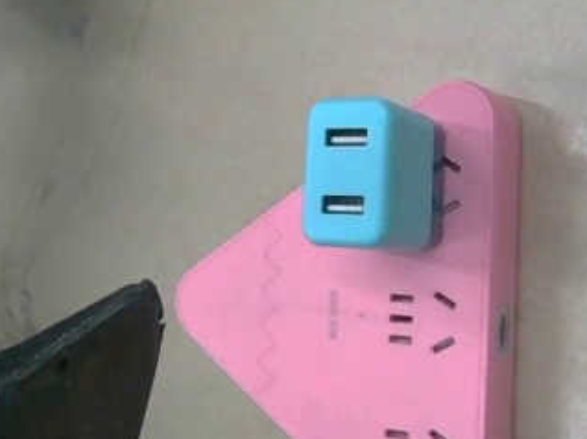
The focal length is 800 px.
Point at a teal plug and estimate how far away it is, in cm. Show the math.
Pixel: (368, 177)
Edges: (368, 246), (375, 99)
Apparent size = √((375 - 368)² + (246 - 99)²) = 147 px
Real size ≈ 3.9 cm
Distance = focal length × real size / apparent size = 800 × 3.9 / 147 = 21.2 cm
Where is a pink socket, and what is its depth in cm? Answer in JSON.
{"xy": [383, 382], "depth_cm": 25.1}
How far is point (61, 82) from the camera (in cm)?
42.0
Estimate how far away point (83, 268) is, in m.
0.395
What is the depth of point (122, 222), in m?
0.382
